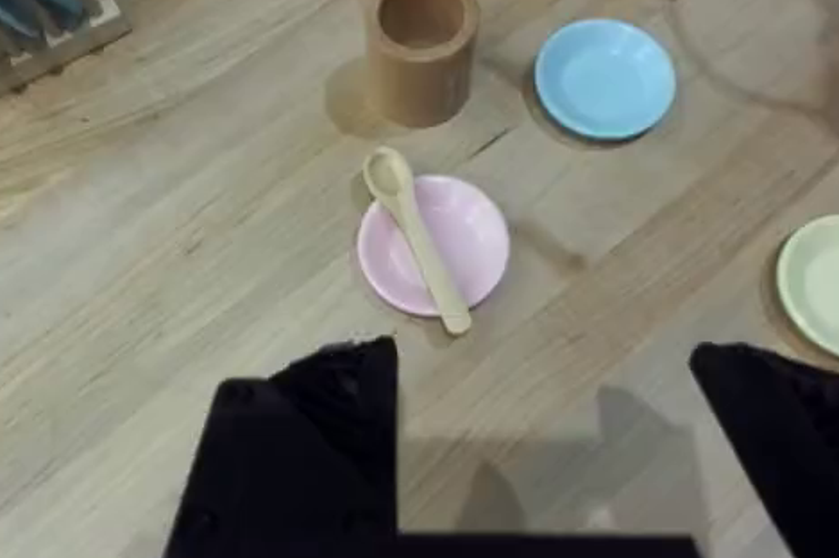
### Tell me if the blue plate at 605,70 is wider than 0.043 metres. Return a boolean.
true

### Distance between the spoon at 387,163 and the pink plate at 462,215 please
0.049 metres

### Depth estimate for the spoon, please.
0.349 metres

